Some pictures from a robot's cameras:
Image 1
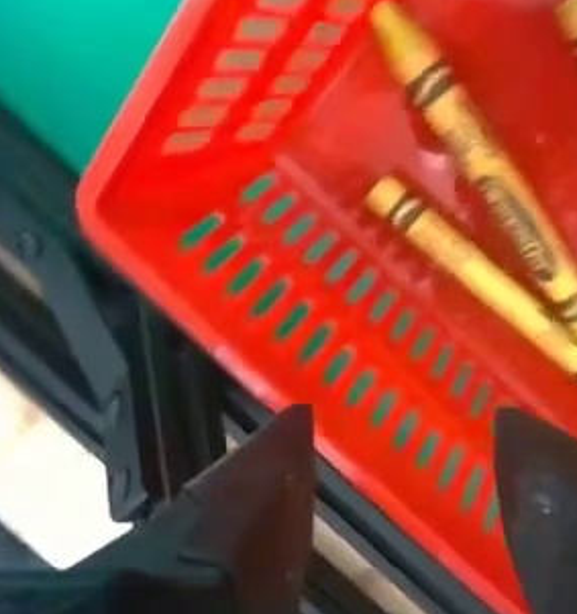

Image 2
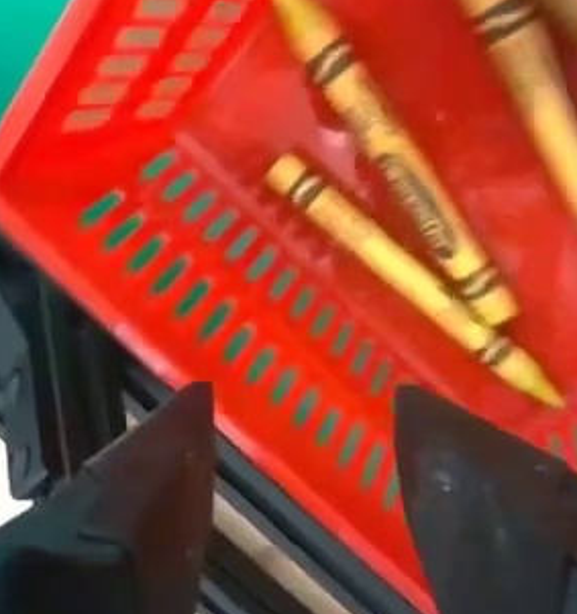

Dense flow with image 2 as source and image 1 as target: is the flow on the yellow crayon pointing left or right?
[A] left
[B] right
B
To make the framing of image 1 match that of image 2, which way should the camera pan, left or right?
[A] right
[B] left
A
